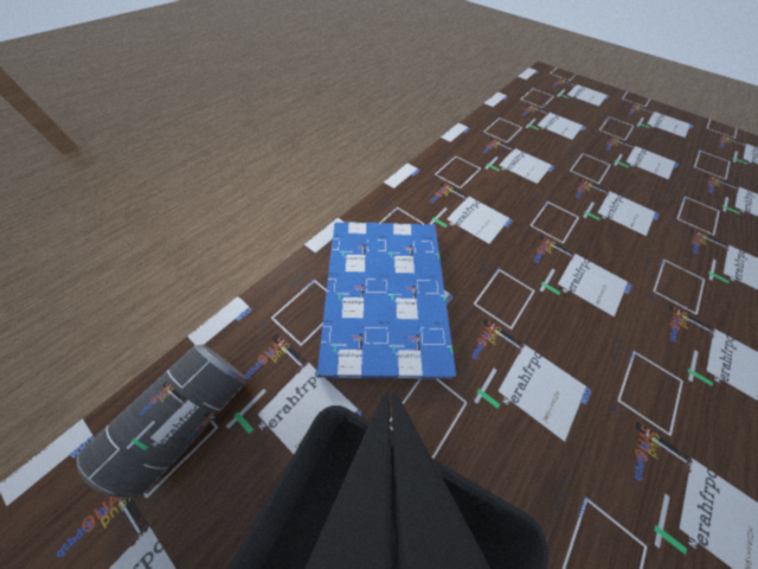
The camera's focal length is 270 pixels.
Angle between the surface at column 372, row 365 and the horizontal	0 degrees
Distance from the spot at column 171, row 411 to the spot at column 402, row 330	0.241 m
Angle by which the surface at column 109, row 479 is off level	32 degrees
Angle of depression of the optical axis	59 degrees
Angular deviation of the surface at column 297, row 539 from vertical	90 degrees
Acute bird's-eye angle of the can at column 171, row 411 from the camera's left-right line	55 degrees
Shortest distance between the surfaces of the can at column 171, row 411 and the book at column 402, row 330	0.076 m
